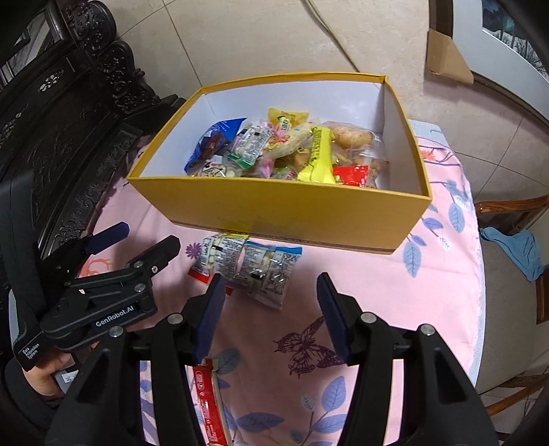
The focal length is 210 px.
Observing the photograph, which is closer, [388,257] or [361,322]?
[361,322]

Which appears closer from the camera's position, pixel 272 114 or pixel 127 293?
pixel 127 293

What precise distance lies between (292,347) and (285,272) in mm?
86

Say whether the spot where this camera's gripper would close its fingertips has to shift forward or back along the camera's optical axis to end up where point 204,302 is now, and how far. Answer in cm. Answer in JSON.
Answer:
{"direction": "back", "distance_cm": 4.0}

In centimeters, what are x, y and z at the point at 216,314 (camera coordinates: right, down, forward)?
(-2.8, 4.5, 9.6)

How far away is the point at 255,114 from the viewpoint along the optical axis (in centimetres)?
35.2

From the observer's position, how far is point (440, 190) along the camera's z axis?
24.3 cm

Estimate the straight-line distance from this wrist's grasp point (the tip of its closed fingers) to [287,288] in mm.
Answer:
113

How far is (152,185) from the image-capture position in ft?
0.692

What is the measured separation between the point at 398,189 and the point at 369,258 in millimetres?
89

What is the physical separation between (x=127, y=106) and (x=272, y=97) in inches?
14.03

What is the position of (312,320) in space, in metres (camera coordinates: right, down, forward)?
(0.044, 0.105, 0.210)

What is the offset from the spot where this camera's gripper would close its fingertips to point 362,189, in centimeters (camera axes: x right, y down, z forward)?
(6.1, -6.1, 0.7)

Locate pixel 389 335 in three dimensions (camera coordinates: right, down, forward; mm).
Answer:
(45, 42, 63)

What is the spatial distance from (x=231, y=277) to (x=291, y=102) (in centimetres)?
28.9

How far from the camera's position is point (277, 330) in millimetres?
212

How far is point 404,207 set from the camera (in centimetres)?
13.9

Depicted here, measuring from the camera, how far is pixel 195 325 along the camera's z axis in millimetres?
74

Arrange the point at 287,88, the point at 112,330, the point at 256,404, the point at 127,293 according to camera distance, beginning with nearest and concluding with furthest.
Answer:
1. the point at 112,330
2. the point at 127,293
3. the point at 256,404
4. the point at 287,88

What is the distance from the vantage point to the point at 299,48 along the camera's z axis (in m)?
0.282

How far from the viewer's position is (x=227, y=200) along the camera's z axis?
0.649 ft

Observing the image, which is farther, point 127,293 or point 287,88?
point 287,88

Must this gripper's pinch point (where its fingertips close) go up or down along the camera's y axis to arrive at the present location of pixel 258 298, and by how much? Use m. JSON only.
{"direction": "down", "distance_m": 0.047}

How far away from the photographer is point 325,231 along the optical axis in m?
0.207

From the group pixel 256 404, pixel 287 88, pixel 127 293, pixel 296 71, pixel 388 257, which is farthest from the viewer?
pixel 296 71

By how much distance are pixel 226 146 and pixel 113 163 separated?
297mm

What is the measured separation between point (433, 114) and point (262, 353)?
529mm
